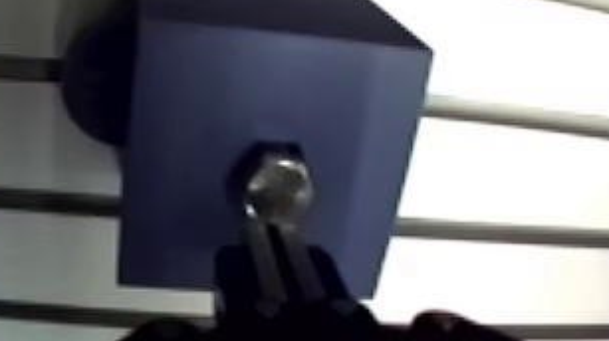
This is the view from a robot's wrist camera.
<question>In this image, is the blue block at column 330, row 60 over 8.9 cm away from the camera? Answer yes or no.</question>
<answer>yes</answer>
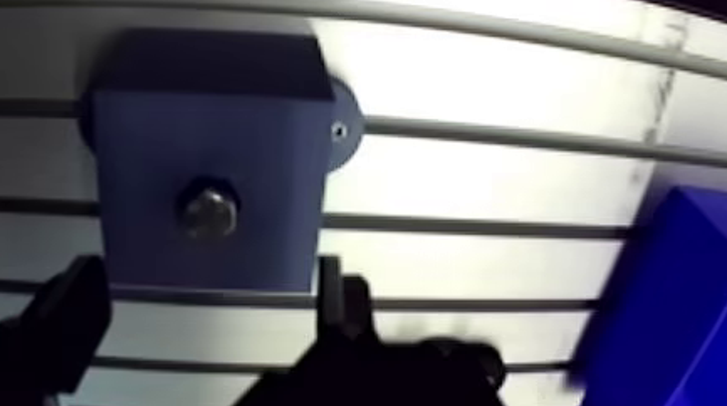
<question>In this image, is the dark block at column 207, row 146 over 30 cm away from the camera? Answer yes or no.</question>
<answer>no</answer>
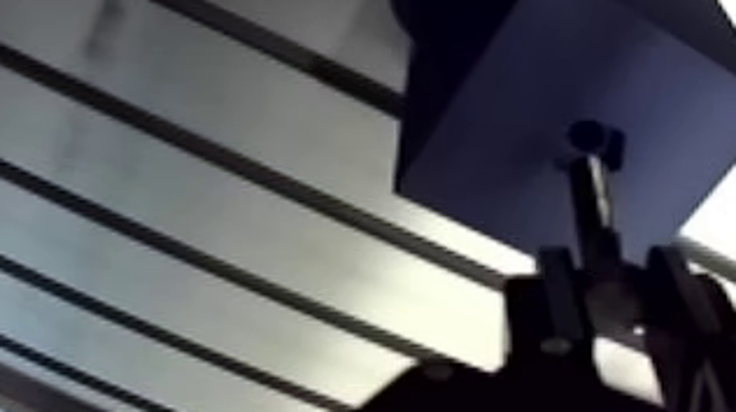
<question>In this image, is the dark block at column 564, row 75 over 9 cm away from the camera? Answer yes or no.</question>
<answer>yes</answer>
